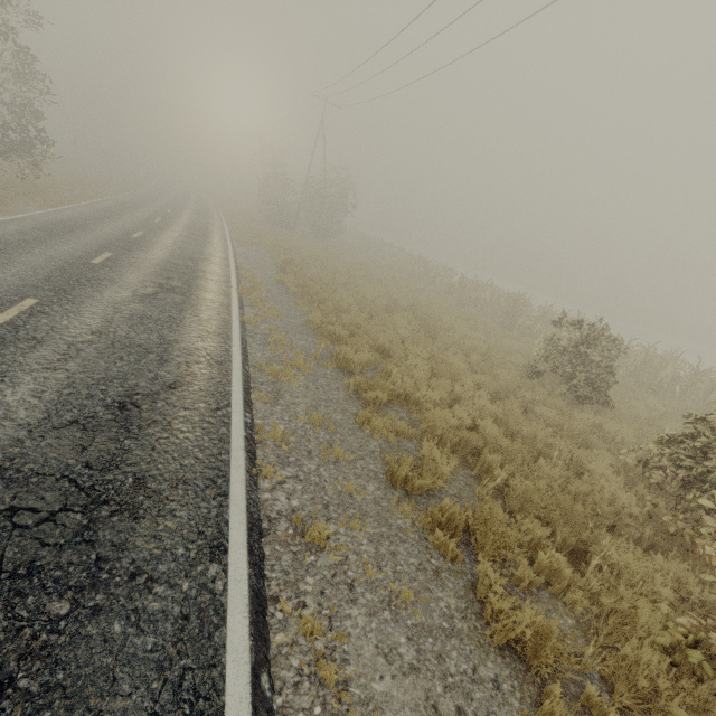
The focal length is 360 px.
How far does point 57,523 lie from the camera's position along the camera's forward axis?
305cm

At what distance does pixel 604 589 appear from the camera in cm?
394

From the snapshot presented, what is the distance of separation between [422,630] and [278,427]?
9.59ft

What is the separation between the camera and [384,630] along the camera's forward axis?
317 centimetres

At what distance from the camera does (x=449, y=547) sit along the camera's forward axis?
397 centimetres

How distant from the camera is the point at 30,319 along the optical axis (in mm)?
6008

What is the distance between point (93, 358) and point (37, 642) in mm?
4122

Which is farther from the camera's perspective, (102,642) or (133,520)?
(133,520)

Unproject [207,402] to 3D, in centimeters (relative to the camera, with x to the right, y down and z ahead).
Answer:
(-223, 66, 531)

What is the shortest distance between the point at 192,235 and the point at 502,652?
775 inches

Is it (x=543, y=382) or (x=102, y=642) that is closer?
(x=102, y=642)

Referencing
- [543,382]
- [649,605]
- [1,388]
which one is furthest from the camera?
[543,382]

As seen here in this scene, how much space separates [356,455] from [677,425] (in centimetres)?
959

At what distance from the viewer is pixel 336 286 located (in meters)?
15.7

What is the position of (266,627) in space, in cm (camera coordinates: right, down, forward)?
(-74, 218, 289)

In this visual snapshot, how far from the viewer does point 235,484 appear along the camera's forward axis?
4.04m

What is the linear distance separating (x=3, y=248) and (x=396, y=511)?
11.4m

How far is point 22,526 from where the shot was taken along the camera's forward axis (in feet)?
9.64

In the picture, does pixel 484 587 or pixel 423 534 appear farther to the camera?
pixel 423 534

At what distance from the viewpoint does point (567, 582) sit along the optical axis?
4.16 meters

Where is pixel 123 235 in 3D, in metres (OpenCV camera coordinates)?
(-8.99, -4.70, 13.73)

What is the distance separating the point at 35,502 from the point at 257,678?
7.97 feet

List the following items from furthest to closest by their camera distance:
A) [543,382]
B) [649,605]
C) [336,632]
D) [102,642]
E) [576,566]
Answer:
[543,382] > [576,566] > [649,605] > [336,632] > [102,642]
